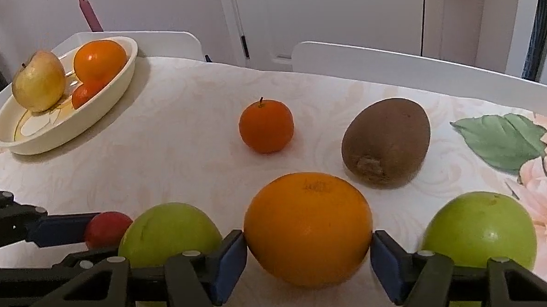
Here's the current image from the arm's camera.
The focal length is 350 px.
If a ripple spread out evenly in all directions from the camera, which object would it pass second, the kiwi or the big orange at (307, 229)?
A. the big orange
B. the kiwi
B

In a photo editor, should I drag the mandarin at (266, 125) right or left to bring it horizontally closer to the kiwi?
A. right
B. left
A

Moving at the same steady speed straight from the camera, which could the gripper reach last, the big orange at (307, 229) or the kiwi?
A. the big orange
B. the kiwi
B

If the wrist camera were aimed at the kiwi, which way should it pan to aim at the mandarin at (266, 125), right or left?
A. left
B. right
A

